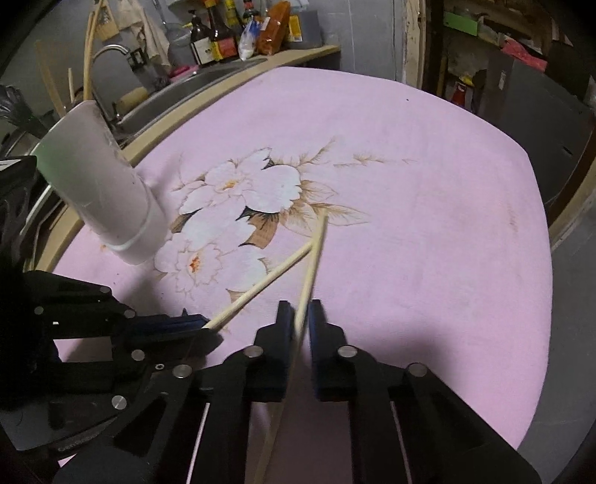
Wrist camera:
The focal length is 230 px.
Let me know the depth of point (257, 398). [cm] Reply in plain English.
Estimated at 6.3 centimetres.
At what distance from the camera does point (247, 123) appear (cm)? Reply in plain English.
Approximately 23.1 centimetres.
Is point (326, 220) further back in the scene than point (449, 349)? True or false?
True
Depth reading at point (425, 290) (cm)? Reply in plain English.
The camera is 11.0 centimetres from point (425, 290).
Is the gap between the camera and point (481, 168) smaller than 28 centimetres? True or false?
True
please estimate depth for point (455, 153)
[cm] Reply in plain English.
It's roughly 16.1 centimetres from the lens.
